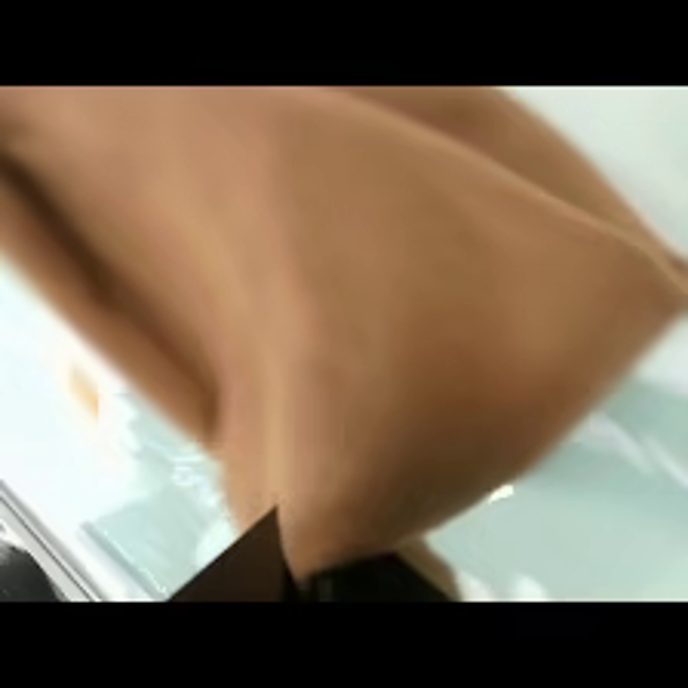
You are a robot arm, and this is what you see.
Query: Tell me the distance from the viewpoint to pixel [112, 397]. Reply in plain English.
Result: That's 43.0 cm.
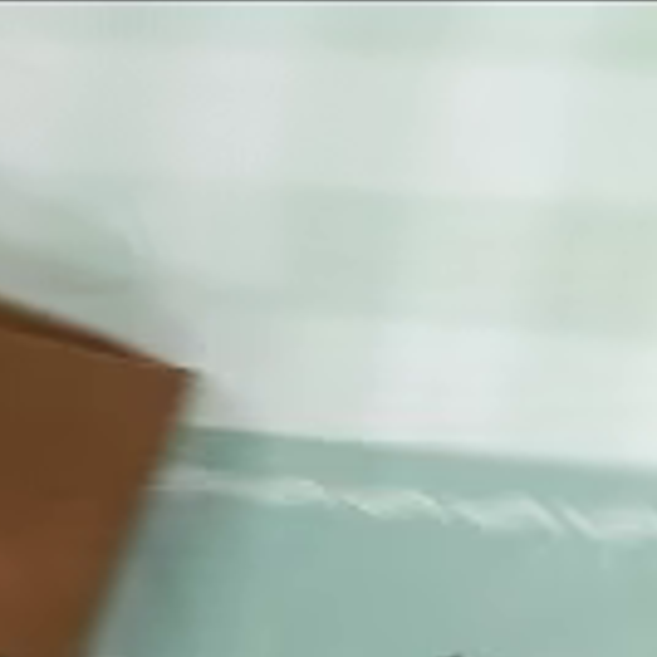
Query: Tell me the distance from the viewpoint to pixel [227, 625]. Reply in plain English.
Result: That's 37.5 cm.
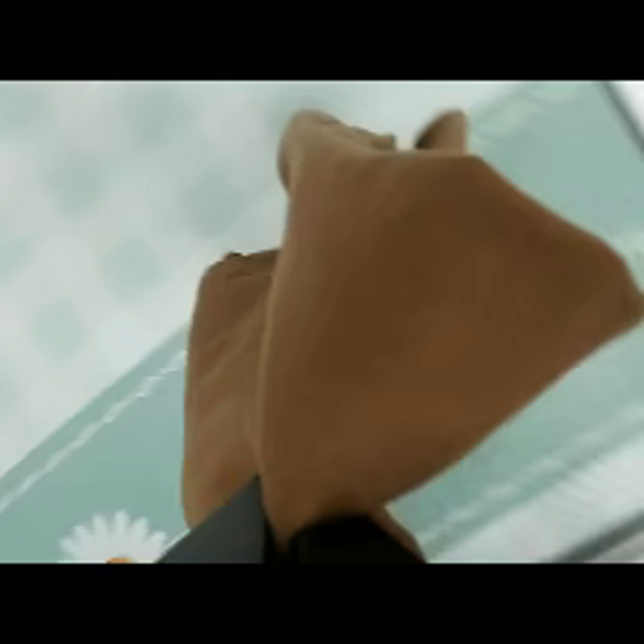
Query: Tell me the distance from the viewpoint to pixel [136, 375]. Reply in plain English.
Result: That's 54.9 cm.
